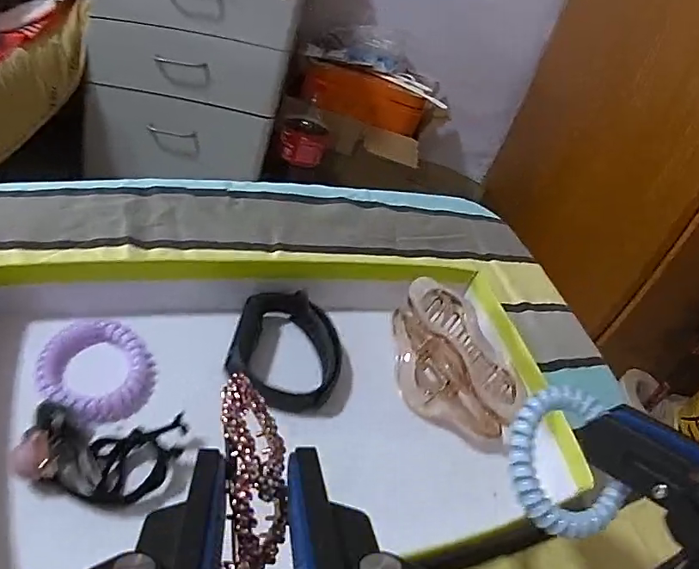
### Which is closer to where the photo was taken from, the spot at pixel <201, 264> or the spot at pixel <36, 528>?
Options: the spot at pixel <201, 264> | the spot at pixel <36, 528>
the spot at pixel <36, 528>

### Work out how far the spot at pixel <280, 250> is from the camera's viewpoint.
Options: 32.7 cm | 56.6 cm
32.7 cm

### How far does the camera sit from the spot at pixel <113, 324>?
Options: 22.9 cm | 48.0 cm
22.9 cm

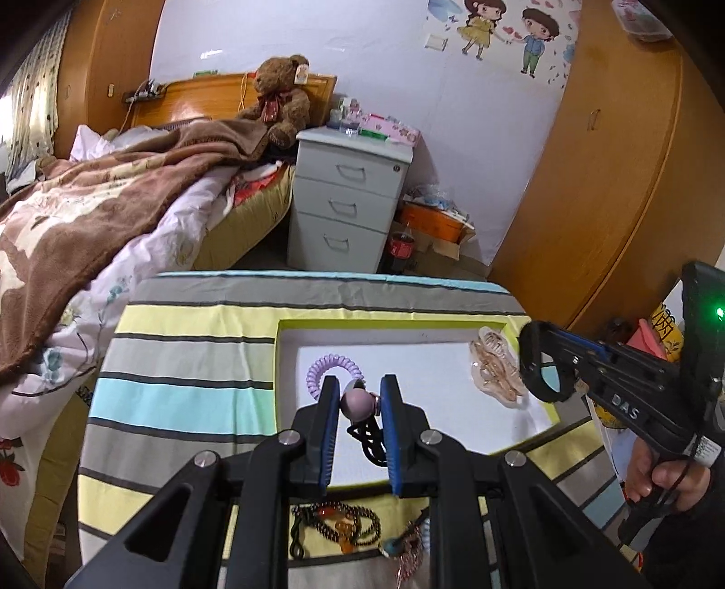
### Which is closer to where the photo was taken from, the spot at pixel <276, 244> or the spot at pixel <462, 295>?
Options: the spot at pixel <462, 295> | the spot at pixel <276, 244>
the spot at pixel <462, 295>

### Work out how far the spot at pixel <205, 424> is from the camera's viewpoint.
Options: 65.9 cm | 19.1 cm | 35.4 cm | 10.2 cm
19.1 cm

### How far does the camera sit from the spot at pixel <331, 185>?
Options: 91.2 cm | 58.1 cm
91.2 cm

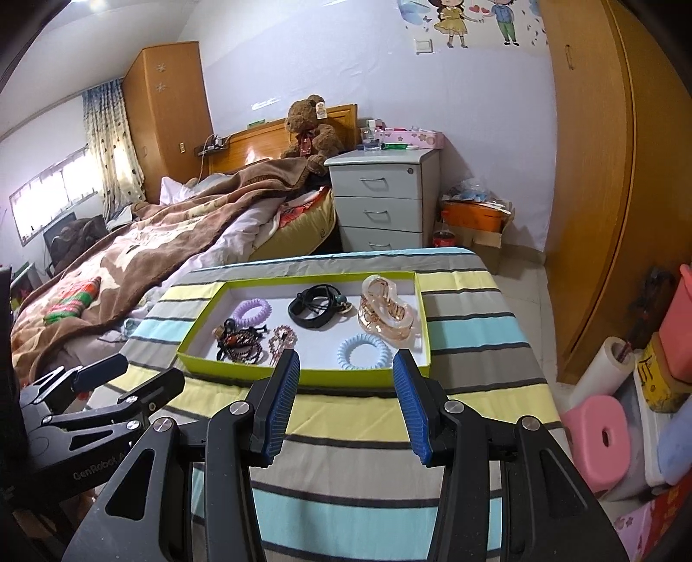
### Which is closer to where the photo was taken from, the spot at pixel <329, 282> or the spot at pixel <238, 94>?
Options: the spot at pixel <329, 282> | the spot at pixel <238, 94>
the spot at pixel <329, 282>

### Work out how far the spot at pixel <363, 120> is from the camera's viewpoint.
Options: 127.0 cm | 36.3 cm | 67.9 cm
127.0 cm

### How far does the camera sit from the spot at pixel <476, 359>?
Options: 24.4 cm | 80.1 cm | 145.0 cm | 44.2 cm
24.4 cm

